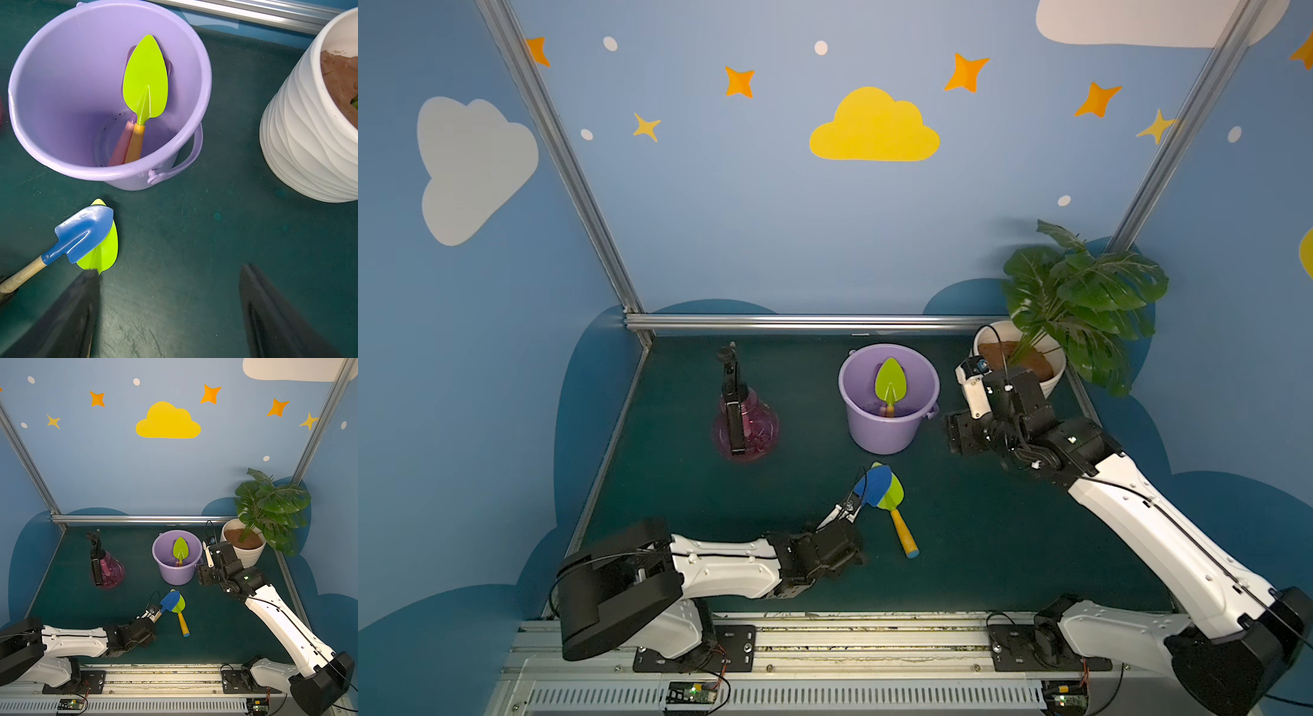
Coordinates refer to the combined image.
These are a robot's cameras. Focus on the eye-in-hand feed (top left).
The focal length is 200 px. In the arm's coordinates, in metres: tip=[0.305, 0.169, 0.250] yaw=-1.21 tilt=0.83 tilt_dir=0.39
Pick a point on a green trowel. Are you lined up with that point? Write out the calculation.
Green trowel: pixel (146, 80)
Where the gripper would land if lowered vertically: (168, 262)
Offset right in the image ≈ -0.032 m
Offset up in the image ≈ 0.228 m
Image right, in the arm's axes = (cos(yaw), sin(yaw)) = (cos(-1.21), sin(-1.21)) = (0.353, -0.936)
Image up, in the arm's axes = (-sin(yaw), cos(yaw)) = (0.936, 0.353)
Move = offset right × image right + offset up × image up = -0.032 × (0.353, -0.936) + 0.228 × (0.936, 0.353) = (0.202, 0.110) m
New position = tip + move = (0.305, 0.169) + (0.202, 0.110) = (0.507, 0.279) m
Length of the move = √(0.202² + 0.110²) = 0.230 m
Lined up (within 0.02 m)? 0.230 ≥ 0.02, so no
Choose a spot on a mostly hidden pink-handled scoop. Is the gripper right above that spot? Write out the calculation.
Mostly hidden pink-handled scoop: pixel (121, 146)
Where the gripper would land if lowered vertically: (168, 262)
Offset right in the image ≈ -0.076 m
Offset up in the image ≈ 0.163 m
Image right, in the arm's axes = (cos(yaw), sin(yaw)) = (cos(-1.21), sin(-1.21)) = (0.353, -0.936)
Image up, in the arm's axes = (-sin(yaw), cos(yaw)) = (0.936, 0.353)
Move = offset right × image right + offset up × image up = -0.076 × (0.353, -0.936) + 0.163 × (0.936, 0.353) = (0.126, 0.129) m
New position = tip + move = (0.305, 0.169) + (0.126, 0.129) = (0.431, 0.298) m
Length of the move = √(0.126² + 0.129²) = 0.180 m
Lined up (within 0.02 m)? 0.180 ≥ 0.02, so no
